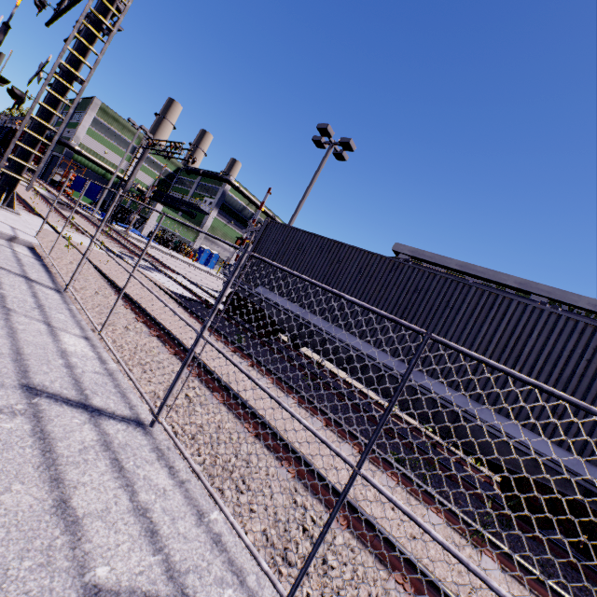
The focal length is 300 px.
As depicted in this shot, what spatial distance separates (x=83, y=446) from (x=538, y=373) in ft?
24.2

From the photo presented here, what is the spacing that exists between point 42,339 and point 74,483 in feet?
8.13

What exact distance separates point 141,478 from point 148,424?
2.66ft

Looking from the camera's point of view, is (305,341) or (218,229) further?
(218,229)

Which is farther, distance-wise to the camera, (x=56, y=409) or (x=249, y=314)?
(x=249, y=314)

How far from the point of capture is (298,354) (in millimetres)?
11523

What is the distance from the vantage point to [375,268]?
841 cm

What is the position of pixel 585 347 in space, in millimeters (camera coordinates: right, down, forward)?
(5409, 923, 5629)

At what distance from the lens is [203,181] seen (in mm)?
52750

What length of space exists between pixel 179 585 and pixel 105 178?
2425 inches

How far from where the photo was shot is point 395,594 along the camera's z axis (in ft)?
8.21

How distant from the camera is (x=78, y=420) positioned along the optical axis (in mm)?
2842

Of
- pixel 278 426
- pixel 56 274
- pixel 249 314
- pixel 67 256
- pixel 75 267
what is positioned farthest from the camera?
pixel 249 314

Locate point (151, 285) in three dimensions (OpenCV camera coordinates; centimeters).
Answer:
(-472, -40, 959)

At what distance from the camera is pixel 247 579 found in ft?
7.18

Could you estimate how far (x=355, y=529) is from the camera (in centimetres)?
300

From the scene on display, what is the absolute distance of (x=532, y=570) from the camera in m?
3.74

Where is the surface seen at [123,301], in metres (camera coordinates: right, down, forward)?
(-3.81, 0.07, 6.50)

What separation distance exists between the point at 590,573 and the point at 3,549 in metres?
7.89

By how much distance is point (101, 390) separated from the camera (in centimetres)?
346

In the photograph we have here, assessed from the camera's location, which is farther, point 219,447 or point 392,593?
point 219,447

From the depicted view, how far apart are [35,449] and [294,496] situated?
7.61 ft

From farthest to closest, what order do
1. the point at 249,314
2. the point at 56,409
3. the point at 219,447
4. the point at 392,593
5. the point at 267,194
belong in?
the point at 267,194 → the point at 249,314 → the point at 219,447 → the point at 56,409 → the point at 392,593
